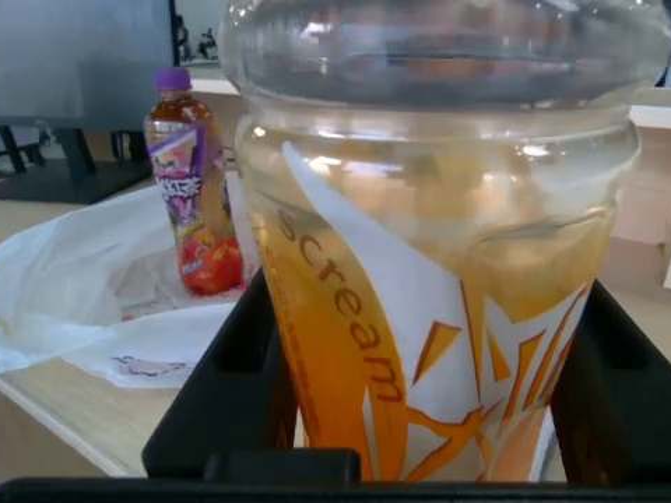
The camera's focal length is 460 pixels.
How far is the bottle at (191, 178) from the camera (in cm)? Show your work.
True size ≈ 21.2 cm
Edges: (169, 69), (214, 293)
Size in the image = √((214 - 169)² + (293 - 69)²) = 228 px
Distance from the camera = focal length × true size / size in the image = 460 × 21.2 / 228 = 42.8 cm
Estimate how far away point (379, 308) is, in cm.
6.8
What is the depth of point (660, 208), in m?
0.516
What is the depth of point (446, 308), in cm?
6.7
